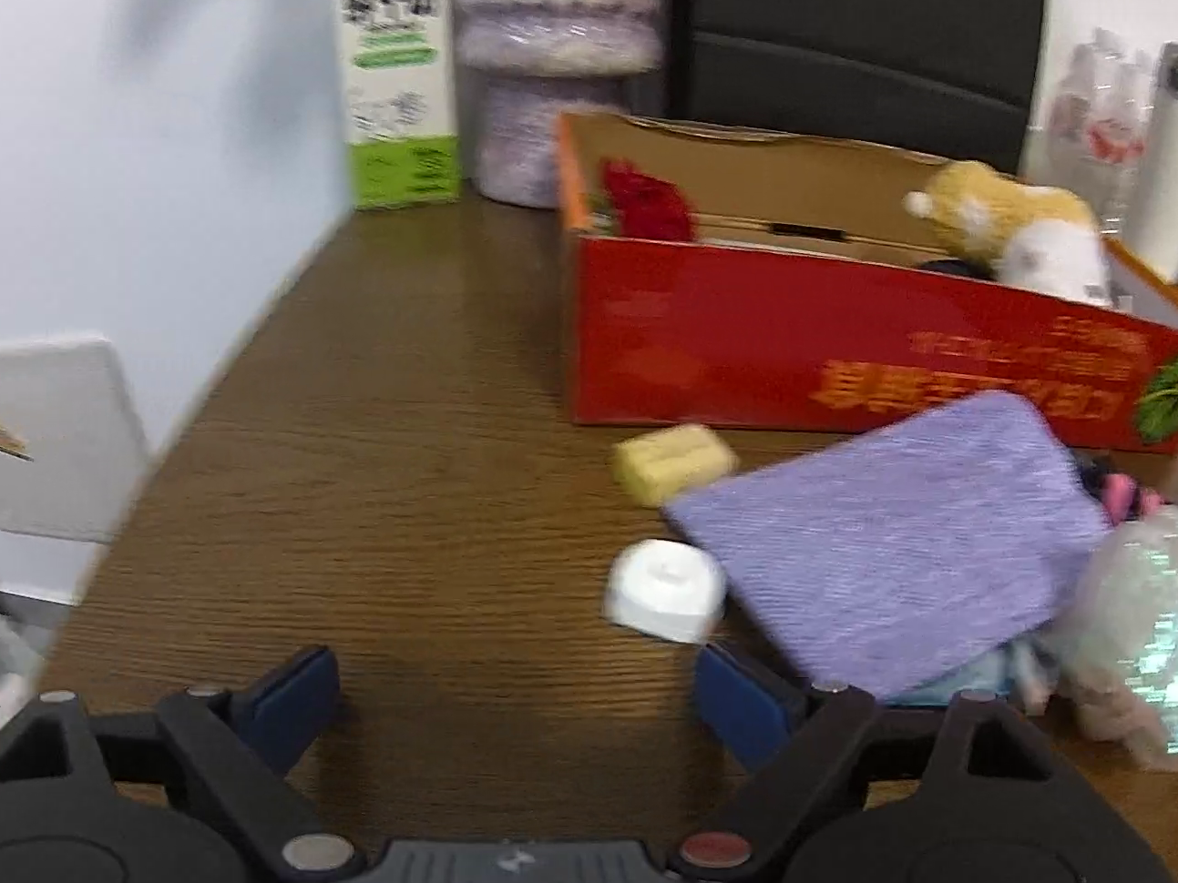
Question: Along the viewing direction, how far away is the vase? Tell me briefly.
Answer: Roughly 33.9 centimetres from the viewpoint.

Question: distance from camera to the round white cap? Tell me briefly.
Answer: The depth is 17.0 centimetres.

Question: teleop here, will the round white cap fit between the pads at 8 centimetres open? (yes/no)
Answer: Yes.

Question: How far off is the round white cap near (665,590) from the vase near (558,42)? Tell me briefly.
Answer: About 33.4 centimetres, straight-line.

